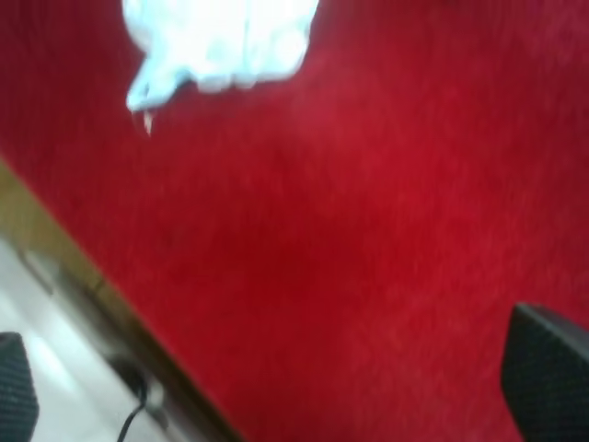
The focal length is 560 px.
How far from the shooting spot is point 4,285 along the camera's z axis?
25.1 centimetres

